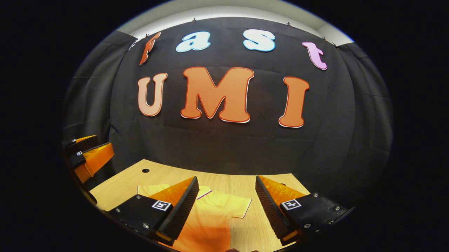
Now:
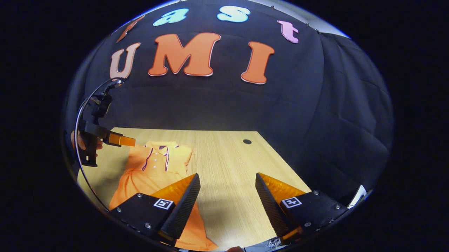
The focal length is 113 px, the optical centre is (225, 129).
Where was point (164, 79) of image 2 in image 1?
[198, 123]
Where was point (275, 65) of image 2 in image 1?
[311, 103]
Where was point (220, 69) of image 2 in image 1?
[256, 114]
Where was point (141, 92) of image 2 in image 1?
[174, 132]
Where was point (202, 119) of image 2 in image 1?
[237, 166]
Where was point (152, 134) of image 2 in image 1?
[183, 175]
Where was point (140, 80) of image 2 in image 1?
[172, 119]
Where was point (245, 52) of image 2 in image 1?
[281, 91]
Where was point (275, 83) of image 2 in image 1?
[312, 124]
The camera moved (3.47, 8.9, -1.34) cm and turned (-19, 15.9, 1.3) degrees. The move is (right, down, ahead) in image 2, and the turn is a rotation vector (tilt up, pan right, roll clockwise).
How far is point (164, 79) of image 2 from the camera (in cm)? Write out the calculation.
Match in image 1: (198, 123)
Lens distortion: too large to triangulate
Depth ≈ 47.5 cm
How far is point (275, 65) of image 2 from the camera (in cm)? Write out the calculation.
Match in image 1: (311, 103)
Lens distortion: too large to triangulate
Depth ≈ 51.0 cm
